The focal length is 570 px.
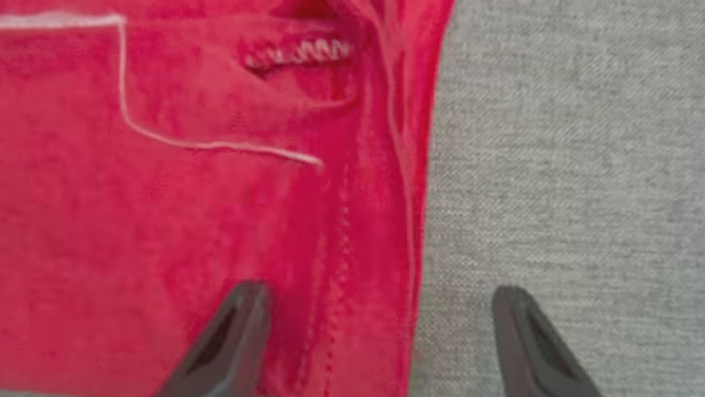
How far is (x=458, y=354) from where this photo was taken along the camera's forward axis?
4.28 inches

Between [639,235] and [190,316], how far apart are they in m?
0.090

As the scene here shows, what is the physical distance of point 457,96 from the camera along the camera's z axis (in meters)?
0.116

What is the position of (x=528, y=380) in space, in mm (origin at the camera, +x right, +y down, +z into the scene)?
(26, 27, 81)

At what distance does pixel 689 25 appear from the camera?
0.118 meters

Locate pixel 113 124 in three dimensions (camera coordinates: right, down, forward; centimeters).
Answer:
(-4.7, -1.5, 11.3)

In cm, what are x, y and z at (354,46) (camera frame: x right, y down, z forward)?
(0.0, -2.9, 11.2)

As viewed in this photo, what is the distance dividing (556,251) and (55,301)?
0.100 m

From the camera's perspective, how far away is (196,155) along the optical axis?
0.112m

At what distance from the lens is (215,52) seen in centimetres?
11.3

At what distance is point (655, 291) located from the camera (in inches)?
4.31

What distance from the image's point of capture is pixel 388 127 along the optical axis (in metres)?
0.108

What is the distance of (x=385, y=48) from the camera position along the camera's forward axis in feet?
0.359

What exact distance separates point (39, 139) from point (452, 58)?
0.084m

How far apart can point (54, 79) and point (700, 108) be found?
0.130 metres

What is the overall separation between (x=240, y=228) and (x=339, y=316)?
26 mm

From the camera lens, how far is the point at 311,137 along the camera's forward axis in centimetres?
11.1

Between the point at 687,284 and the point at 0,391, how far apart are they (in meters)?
0.139
